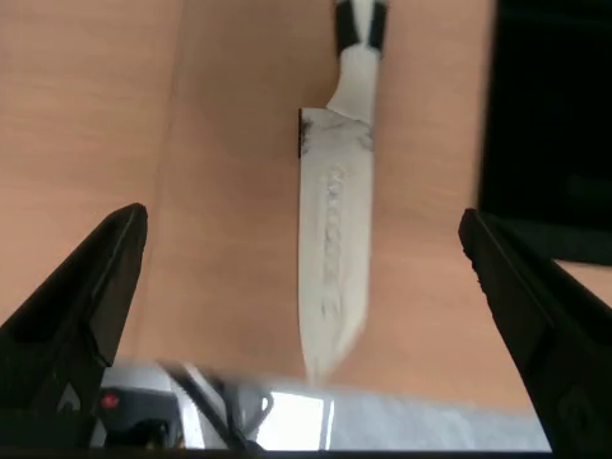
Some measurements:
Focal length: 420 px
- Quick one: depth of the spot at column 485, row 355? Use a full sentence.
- The z-distance from the camera to the spot at column 485, row 355 is 28.1 cm.
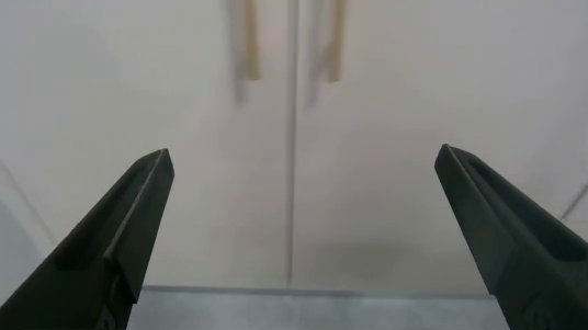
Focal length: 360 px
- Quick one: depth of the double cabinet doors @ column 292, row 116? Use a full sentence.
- The z-distance from the camera to the double cabinet doors @ column 292, row 116 is 43.7 cm.
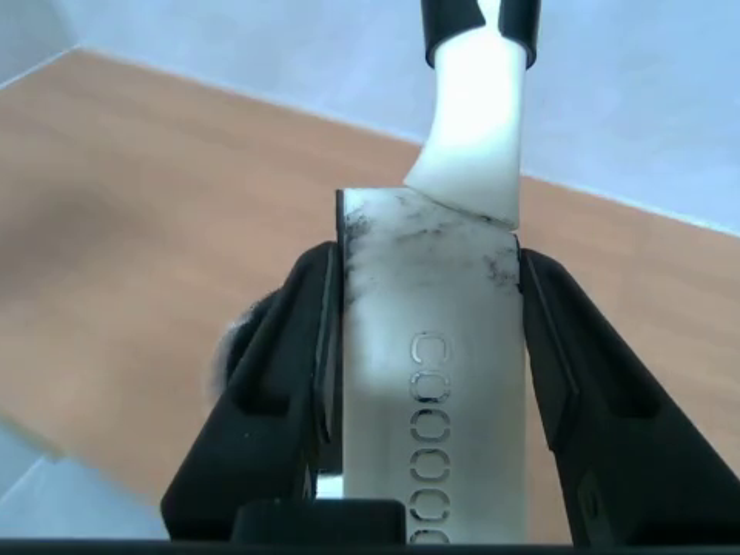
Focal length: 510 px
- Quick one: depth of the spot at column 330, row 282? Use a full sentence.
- The z-distance from the camera to the spot at column 330, row 282 is 11.9 cm.
